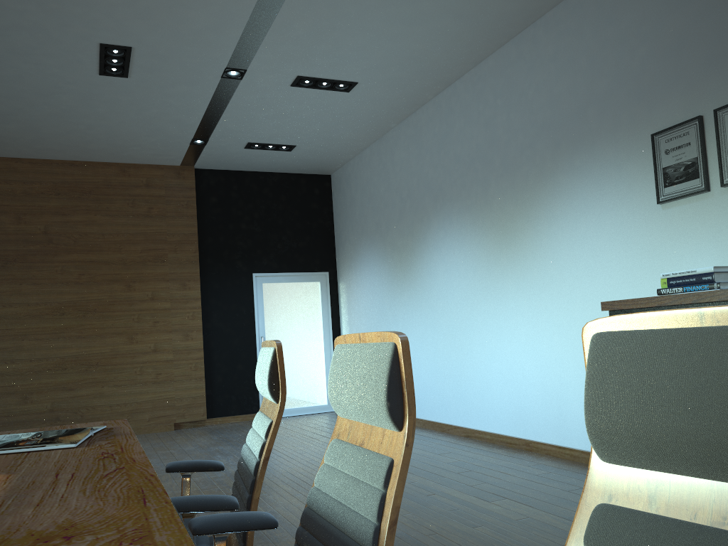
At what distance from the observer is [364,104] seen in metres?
7.08

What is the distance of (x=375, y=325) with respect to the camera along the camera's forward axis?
8656mm

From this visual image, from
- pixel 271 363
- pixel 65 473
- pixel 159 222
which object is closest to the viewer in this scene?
pixel 65 473

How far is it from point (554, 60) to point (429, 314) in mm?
3082

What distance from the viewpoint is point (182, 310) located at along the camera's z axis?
29.0 feet

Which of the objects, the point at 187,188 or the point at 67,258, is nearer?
the point at 67,258

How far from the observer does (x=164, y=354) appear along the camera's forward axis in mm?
8687

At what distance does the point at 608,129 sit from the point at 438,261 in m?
2.68

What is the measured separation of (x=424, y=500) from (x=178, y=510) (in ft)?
8.91

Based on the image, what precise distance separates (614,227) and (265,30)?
3.24m

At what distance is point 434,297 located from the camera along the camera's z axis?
7151 millimetres

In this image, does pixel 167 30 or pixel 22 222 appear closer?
pixel 167 30

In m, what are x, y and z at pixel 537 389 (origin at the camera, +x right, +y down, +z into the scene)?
(1.53, 0.77, 5.55)

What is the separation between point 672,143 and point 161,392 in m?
6.96

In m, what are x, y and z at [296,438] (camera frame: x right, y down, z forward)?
(-0.78, 1.57, 7.27)

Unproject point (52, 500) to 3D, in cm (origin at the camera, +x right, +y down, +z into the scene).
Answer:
(-69, 44, 139)

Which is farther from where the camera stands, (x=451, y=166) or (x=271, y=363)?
(x=451, y=166)

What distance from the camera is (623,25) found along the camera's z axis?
452 centimetres

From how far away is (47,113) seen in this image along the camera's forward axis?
6.74 meters

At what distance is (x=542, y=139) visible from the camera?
5.37m

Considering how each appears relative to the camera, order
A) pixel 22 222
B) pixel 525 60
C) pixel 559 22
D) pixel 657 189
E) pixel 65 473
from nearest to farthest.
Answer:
pixel 65 473, pixel 657 189, pixel 559 22, pixel 525 60, pixel 22 222

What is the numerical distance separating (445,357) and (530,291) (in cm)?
166

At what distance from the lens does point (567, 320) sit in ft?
16.9
